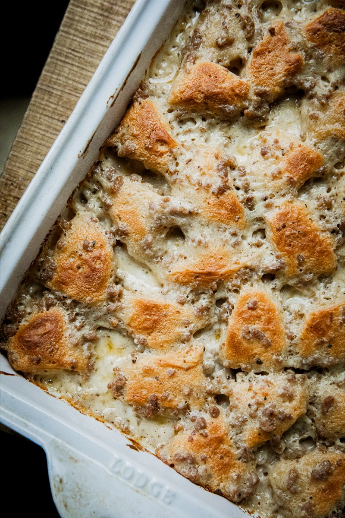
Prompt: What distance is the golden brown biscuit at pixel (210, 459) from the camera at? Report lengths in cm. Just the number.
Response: 39.8

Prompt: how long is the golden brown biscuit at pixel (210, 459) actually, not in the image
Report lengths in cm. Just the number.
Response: 6.0

